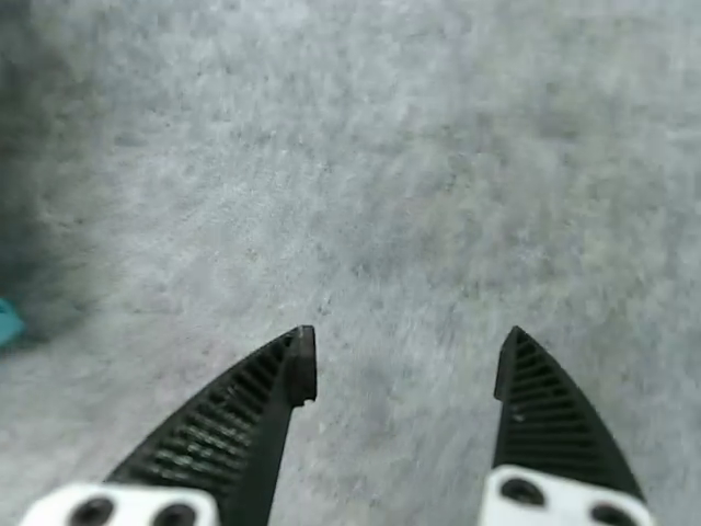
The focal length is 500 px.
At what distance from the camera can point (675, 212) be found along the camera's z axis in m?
0.158

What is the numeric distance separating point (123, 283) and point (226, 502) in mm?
94

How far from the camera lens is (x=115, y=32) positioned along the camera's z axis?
141 mm

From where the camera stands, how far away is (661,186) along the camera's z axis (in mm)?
156

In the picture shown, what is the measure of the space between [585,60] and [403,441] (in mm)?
131

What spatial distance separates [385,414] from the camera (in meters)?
0.163

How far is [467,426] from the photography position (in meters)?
0.165

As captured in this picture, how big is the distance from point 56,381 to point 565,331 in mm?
162

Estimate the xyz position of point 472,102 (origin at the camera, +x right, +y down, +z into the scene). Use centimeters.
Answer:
(4.0, -4.7, 14.9)

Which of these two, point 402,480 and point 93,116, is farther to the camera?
point 402,480

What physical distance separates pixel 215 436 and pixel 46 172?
0.335 ft

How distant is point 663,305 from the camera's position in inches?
6.39

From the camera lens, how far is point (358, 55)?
0.145m

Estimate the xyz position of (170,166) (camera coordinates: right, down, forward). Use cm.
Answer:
(-5.0, -2.7, 14.8)

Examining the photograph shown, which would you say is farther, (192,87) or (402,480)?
(402,480)

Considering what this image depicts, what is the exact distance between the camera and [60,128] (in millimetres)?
145

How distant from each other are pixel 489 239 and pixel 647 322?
0.060m

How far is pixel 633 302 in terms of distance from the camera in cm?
16.2

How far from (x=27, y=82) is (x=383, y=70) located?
102 mm

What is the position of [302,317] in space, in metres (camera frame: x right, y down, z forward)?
(-0.011, 0.018, 0.157)
